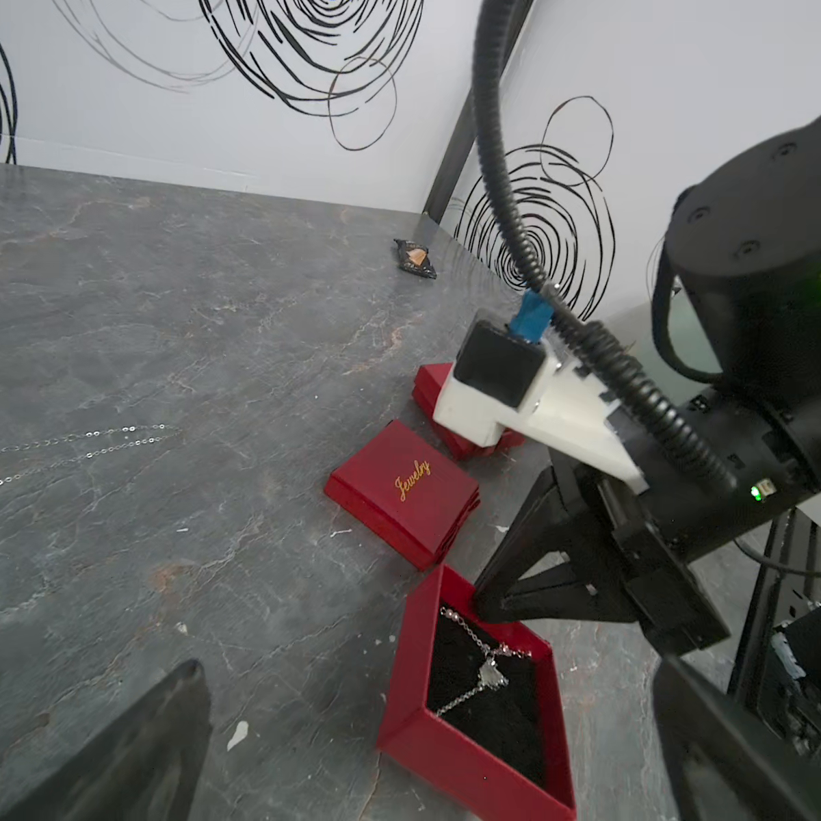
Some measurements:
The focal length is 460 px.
Q: Sideways move to line up with the red jewelry box seen at (399, 486), please. In centimetres, please. Return JSON. Use signs: + is right.
A: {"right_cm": -2.0}
Q: In the direction the gripper is pointing, how far off is the red jewelry box seen at (399, 486) in centimetres? Return JSON.
A: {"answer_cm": 20.3}
